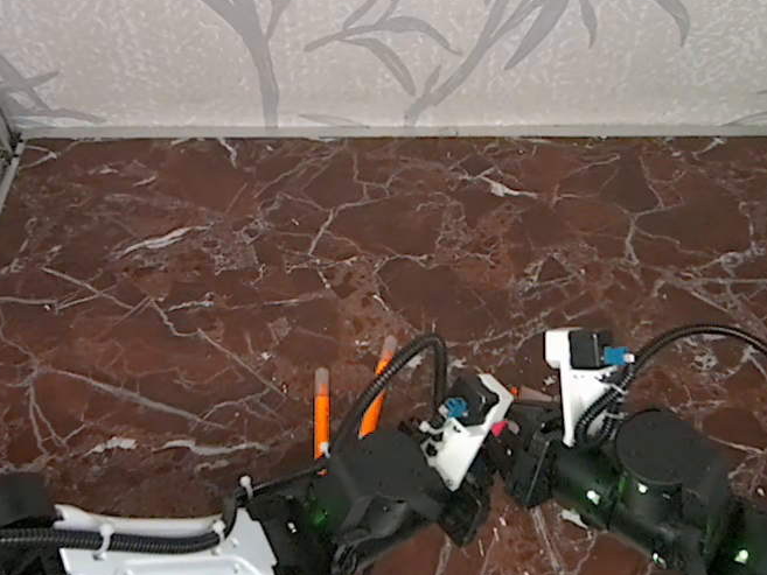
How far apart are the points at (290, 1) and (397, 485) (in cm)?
69.6
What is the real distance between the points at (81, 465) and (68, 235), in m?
0.328
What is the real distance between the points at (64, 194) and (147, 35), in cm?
24.5
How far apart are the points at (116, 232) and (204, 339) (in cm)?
21.3
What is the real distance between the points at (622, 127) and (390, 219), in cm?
39.5
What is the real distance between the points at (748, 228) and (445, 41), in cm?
47.3
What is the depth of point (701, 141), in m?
1.235
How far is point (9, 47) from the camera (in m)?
1.161
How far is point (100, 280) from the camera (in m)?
1.081
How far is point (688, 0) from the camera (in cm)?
112.6
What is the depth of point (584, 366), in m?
0.680
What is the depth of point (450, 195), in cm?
117.2
